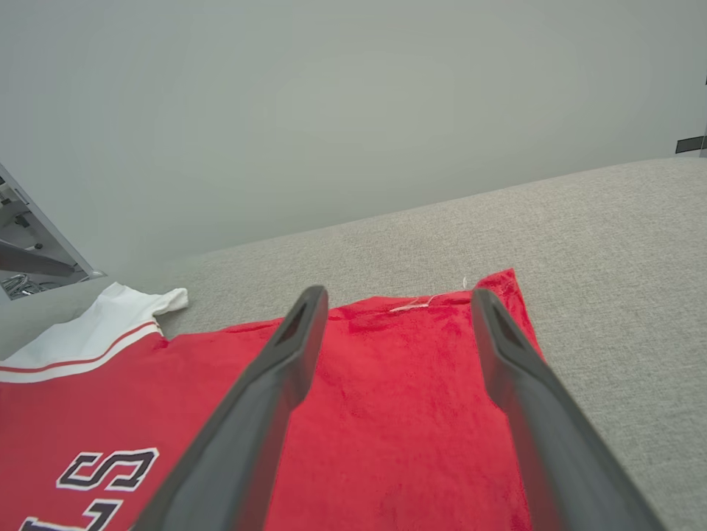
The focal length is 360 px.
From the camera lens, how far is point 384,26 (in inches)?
18.22

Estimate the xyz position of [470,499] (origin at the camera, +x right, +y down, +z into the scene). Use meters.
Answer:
(0.051, 0.102, 0.153)

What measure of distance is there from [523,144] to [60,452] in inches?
23.90

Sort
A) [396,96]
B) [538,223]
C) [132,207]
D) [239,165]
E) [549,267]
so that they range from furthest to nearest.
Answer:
[132,207] > [239,165] > [396,96] > [538,223] > [549,267]

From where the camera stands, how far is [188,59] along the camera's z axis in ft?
1.759

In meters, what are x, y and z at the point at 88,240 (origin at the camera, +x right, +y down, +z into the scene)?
(-0.569, -0.055, 0.819)

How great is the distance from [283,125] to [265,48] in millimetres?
106

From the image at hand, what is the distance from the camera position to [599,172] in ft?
1.186

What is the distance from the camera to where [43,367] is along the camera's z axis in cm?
31.8

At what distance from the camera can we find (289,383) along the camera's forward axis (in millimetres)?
79

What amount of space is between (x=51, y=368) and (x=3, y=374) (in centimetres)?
5.1

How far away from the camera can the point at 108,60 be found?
558mm

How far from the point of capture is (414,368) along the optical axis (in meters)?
0.213

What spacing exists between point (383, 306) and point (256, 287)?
0.137 m

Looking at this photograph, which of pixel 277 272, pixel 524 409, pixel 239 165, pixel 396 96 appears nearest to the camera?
pixel 524 409

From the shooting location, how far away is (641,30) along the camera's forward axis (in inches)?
16.01

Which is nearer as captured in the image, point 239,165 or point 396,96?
point 396,96

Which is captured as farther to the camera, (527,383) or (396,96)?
(396,96)

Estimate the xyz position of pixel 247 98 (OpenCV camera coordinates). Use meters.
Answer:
(-0.158, -0.251, 0.557)

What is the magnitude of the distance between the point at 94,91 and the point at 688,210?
790 mm

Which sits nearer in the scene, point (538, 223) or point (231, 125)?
point (538, 223)

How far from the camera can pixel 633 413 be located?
15.8cm

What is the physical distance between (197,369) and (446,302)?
0.180 m
